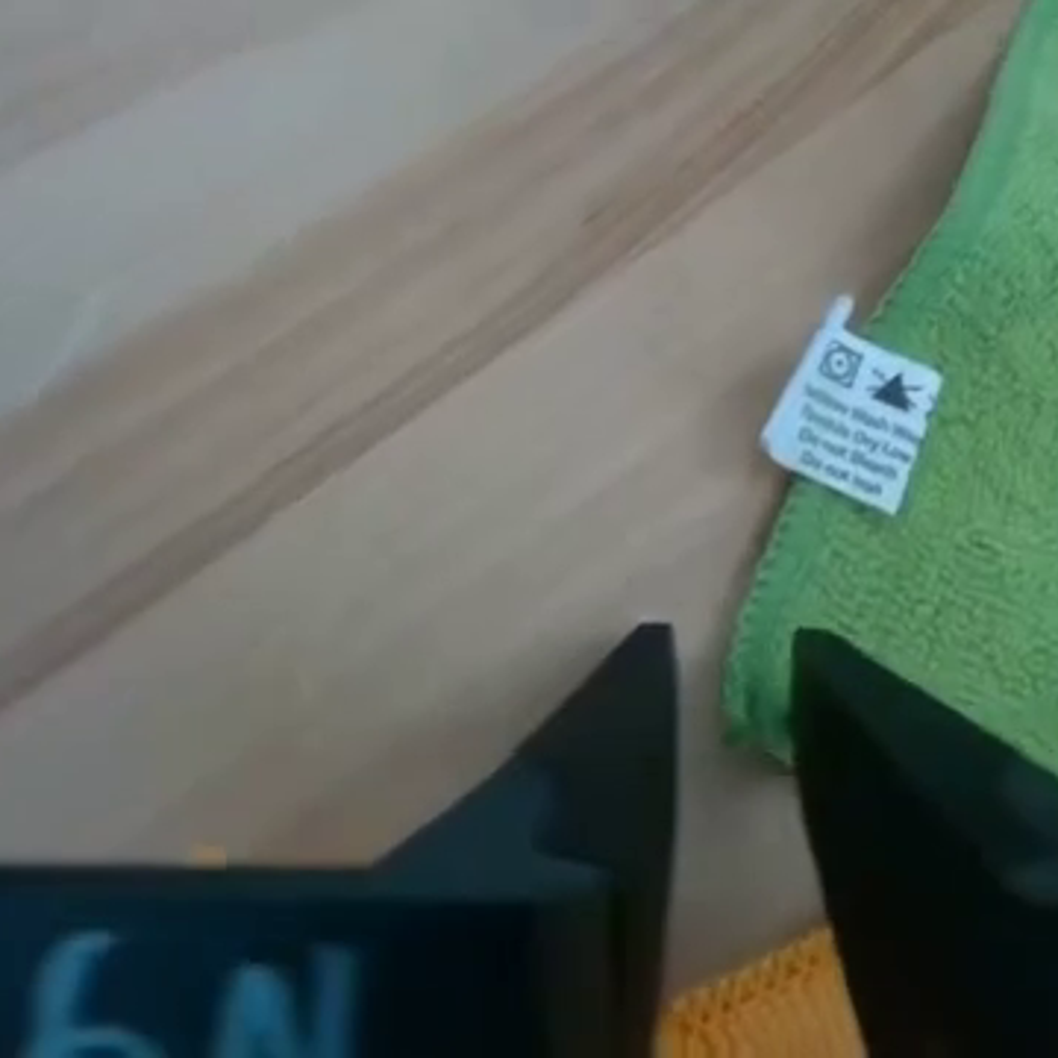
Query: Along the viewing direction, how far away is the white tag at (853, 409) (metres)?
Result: 0.125 metres
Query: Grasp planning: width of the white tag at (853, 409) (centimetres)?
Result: 2.0 centimetres
